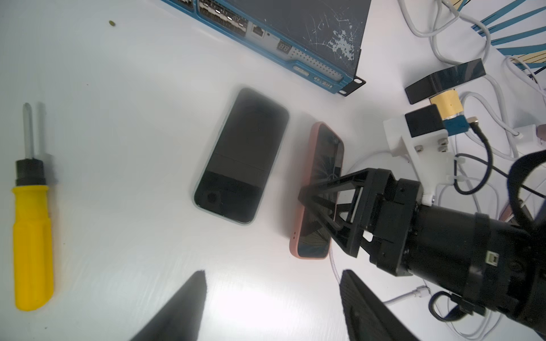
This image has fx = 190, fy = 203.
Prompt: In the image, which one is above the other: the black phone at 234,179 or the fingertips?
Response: The black phone at 234,179

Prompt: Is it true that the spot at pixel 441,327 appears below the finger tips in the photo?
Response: Yep

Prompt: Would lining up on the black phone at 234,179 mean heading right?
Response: Nope

